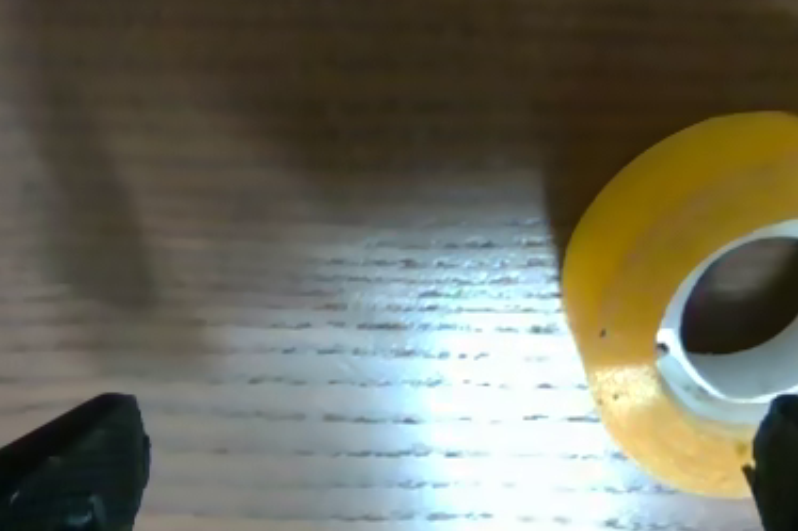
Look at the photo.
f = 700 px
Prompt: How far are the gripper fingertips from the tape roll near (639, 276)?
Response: 3.5 centimetres

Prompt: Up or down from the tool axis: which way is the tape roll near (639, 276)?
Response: up

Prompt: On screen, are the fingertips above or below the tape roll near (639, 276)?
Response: below

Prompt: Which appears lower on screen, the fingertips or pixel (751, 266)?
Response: the fingertips

